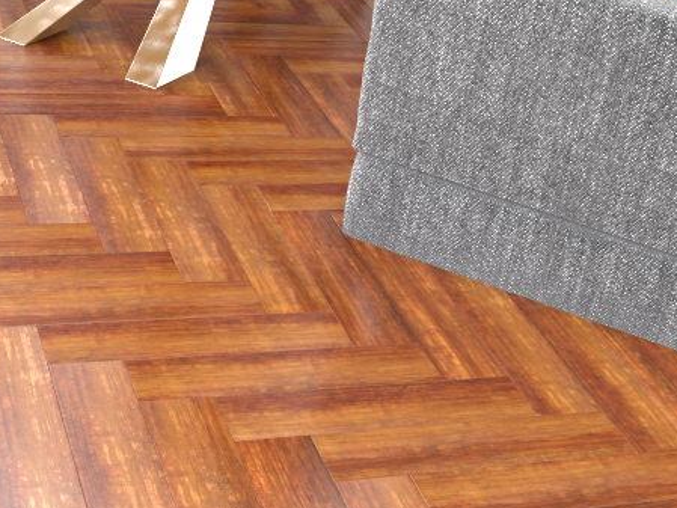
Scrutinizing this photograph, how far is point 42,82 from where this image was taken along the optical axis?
3511 mm

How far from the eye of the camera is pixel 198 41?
3.78 meters

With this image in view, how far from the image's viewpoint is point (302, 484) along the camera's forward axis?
84.6 inches

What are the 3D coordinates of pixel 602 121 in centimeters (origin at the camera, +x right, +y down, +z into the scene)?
(51, -25, 262)

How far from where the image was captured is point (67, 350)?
241 cm

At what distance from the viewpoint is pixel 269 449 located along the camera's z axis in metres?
2.22

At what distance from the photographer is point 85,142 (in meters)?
3.22

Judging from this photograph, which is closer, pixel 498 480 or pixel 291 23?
pixel 498 480

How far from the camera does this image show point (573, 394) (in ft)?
8.23

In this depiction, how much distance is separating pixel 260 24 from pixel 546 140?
5.50 ft

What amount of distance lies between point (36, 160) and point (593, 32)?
1296 millimetres

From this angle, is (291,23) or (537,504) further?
(291,23)

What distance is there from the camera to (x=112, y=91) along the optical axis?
352cm

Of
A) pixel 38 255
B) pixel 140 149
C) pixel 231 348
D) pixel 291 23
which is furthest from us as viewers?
pixel 291 23

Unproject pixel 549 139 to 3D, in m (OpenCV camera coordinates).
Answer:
(0.42, -0.22, 2.68)

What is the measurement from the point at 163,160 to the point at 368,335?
2.76 feet

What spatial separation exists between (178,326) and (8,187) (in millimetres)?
650

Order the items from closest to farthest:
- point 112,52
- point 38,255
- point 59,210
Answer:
point 38,255
point 59,210
point 112,52

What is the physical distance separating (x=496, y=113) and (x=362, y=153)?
0.33 meters

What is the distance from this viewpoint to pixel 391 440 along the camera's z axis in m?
2.29

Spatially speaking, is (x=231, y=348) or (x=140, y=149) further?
(x=140, y=149)

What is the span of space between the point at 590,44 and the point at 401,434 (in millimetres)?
838

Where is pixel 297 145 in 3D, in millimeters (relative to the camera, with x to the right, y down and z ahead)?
(-100, -267, 3381)
